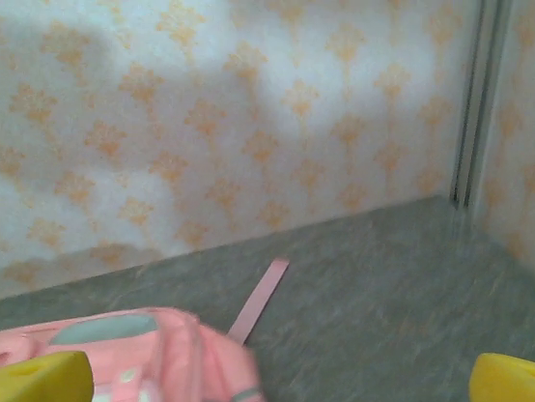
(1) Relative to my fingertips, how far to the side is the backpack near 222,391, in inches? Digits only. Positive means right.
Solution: -2.3
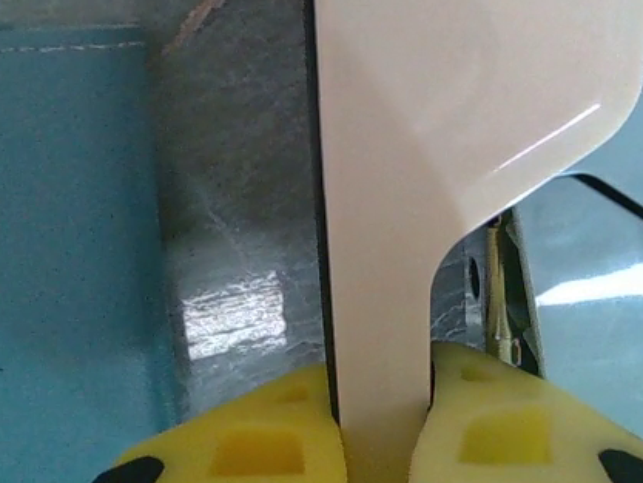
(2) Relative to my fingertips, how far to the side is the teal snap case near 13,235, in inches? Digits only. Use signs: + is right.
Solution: -2.5
